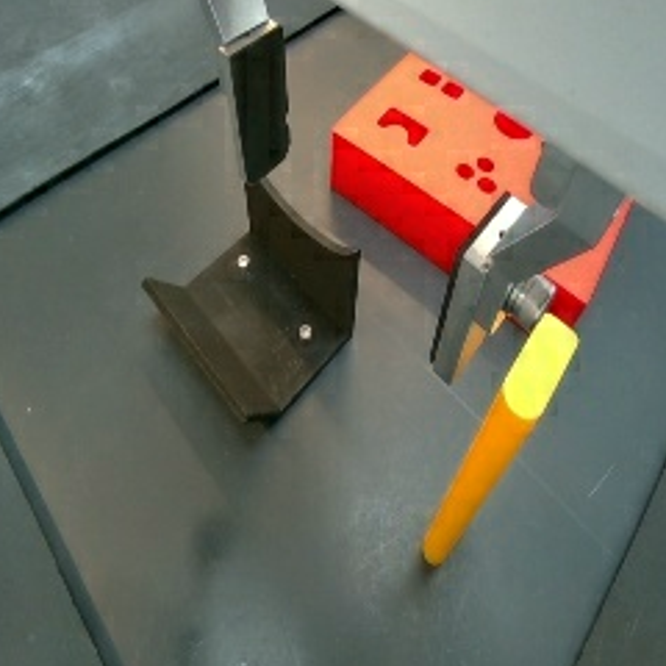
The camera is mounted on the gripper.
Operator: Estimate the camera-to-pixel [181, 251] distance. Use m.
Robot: 0.378 m.
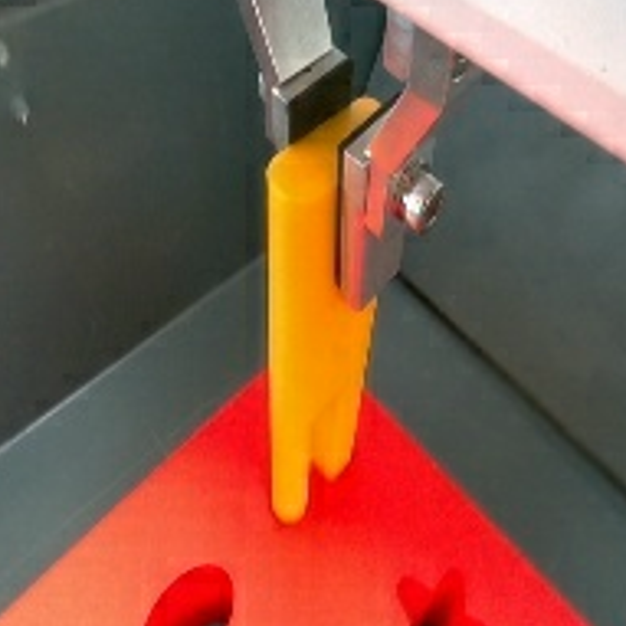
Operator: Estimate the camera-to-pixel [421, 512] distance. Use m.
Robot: 0.210 m.
